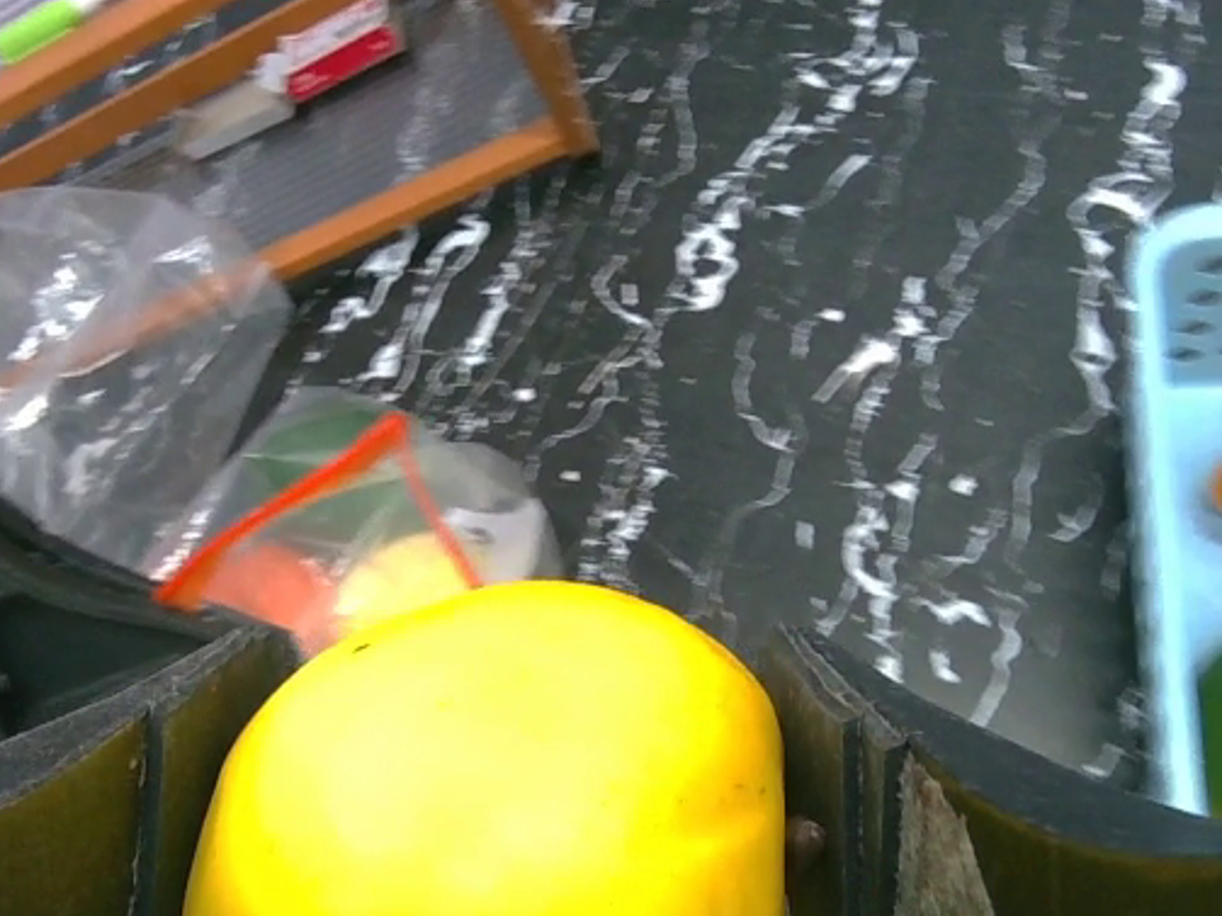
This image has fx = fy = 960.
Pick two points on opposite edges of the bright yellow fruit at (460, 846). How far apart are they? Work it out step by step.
Actual size ≈ 6.3 cm
Edges: (200, 846), (783, 846)
Apparent size = 783 - 200 = 583 px
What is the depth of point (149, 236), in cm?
51.1
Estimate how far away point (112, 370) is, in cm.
52.0
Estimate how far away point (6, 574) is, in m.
0.230
